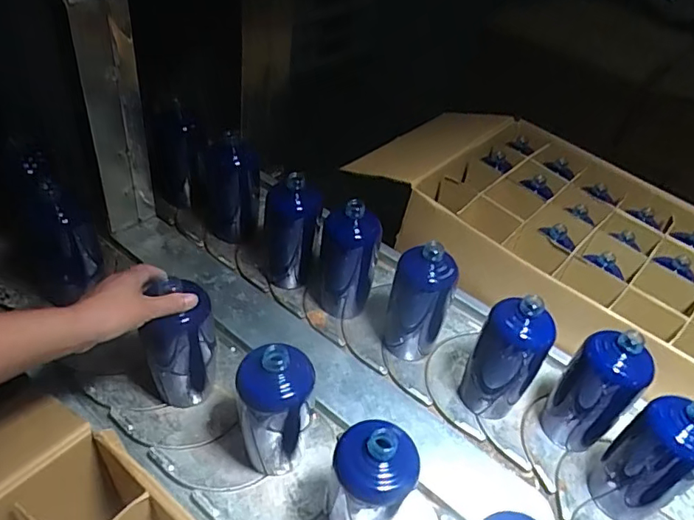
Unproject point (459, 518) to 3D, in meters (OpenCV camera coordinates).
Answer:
(0.132, 0.303, 0.632)

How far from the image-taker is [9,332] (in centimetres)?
43.3

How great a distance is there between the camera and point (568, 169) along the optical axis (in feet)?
3.326

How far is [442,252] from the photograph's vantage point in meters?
0.681

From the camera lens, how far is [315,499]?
2.085 ft

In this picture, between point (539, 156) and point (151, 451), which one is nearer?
point (151, 451)

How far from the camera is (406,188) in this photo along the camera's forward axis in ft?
2.961

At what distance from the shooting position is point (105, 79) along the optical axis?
70.6 cm

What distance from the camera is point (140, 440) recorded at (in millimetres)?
641

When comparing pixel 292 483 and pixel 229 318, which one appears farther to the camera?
pixel 229 318

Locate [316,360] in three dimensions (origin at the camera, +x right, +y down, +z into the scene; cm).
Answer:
(-4.1, 13.8, 74.1)

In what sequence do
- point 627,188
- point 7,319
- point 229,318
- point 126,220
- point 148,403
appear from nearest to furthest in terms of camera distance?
1. point 7,319
2. point 148,403
3. point 229,318
4. point 126,220
5. point 627,188

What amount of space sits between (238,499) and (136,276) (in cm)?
27.5

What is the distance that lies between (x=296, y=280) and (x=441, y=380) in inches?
10.52

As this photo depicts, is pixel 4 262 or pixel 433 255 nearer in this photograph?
pixel 433 255

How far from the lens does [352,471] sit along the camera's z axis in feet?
1.621

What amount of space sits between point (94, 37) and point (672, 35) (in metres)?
1.516

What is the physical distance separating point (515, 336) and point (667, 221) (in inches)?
19.06

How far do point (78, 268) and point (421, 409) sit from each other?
505 millimetres

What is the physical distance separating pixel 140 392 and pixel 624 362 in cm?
58.9

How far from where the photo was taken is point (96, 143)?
0.774 m

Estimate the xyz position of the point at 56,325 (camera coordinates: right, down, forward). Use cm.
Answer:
(-25.2, 5.7, 46.8)

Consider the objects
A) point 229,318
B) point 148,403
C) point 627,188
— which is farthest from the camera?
point 627,188
